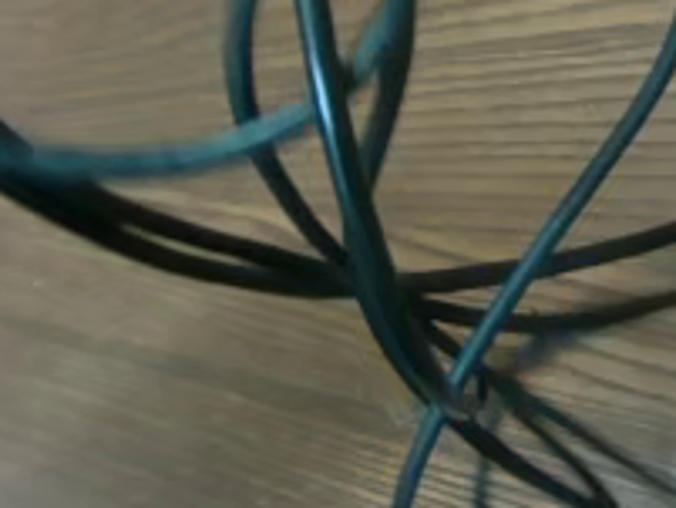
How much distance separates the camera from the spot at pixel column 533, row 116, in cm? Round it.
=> The z-distance from the camera to the spot at pixel column 533, row 116 is 43 cm.
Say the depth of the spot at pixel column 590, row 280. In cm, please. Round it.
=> The depth of the spot at pixel column 590, row 280 is 40 cm.
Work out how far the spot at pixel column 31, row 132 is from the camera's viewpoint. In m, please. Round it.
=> The spot at pixel column 31, row 132 has a depth from the camera of 0.63 m.
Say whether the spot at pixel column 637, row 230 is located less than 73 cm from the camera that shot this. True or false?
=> True.
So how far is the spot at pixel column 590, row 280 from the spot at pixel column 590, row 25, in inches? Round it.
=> Between the spot at pixel column 590, row 280 and the spot at pixel column 590, row 25, the distance is 4 in.
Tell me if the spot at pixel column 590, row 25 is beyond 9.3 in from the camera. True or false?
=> True.
